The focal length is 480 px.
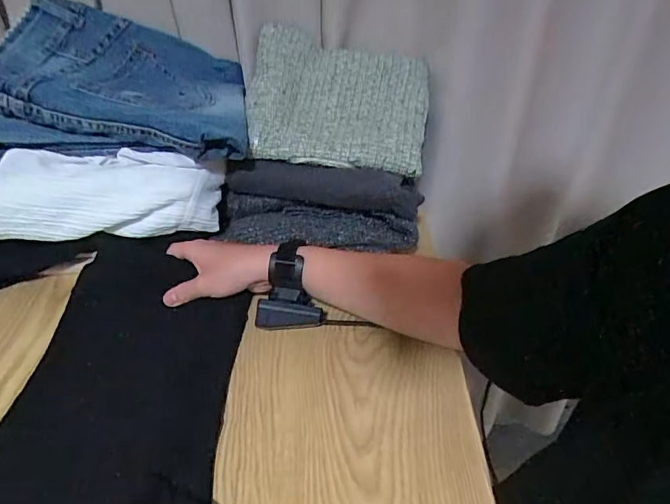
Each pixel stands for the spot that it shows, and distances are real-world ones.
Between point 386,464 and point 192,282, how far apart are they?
27.7cm

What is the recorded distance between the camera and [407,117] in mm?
627

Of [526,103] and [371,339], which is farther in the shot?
[526,103]

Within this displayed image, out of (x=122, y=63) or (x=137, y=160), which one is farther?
(x=122, y=63)

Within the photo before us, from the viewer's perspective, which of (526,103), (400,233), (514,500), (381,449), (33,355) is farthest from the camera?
(526,103)

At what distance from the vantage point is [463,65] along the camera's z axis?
25.99 inches

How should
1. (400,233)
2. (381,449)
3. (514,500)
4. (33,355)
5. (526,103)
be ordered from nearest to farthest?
(514,500), (381,449), (33,355), (400,233), (526,103)

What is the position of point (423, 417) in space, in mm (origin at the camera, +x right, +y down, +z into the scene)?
(83, 157, 454)

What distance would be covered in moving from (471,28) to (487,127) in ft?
0.423

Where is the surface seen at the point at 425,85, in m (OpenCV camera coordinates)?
(0.123, -0.226, 0.662)

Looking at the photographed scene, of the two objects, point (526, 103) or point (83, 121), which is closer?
point (83, 121)

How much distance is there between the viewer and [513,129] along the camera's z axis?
0.678 m

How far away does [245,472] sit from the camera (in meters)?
0.400

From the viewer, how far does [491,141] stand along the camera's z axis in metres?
0.683

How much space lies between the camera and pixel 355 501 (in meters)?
0.390

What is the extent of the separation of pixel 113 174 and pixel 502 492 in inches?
19.52

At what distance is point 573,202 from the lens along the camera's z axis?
717 millimetres

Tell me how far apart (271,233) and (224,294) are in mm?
104

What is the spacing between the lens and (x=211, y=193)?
573 millimetres

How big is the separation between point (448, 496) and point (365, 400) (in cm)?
11.2

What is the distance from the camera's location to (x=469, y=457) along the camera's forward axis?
419 millimetres

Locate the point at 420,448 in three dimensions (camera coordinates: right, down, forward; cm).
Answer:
(7.6, 17.6, 42.8)

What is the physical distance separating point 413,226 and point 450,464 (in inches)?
10.93
